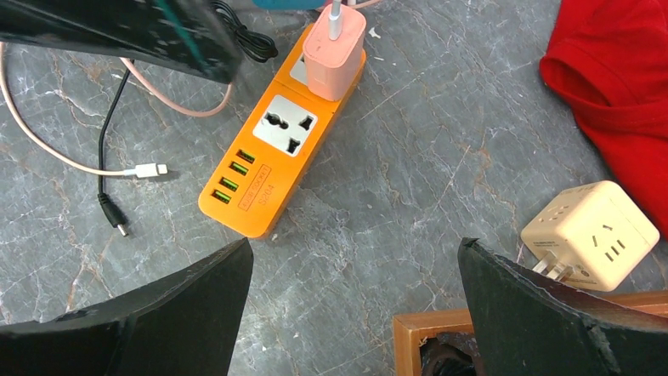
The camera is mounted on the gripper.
Query: How far does the hand have to reach forward to get level with the cream cube socket at 591,234? (in millimetres)
Result: The cream cube socket at 591,234 is 56 mm ahead.
Query: my fingertips and the orange power strip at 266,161: how far apart? (in millimetres)
Result: The fingertips are 123 mm from the orange power strip.
Query: Along the line the hand is pointing, how far ahead of the fingertips does the red cloth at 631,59 lie? (in millimetres)
Result: 181 mm forward.
Query: Am I to the right of the red cloth, meaning I should slide left?
Result: no
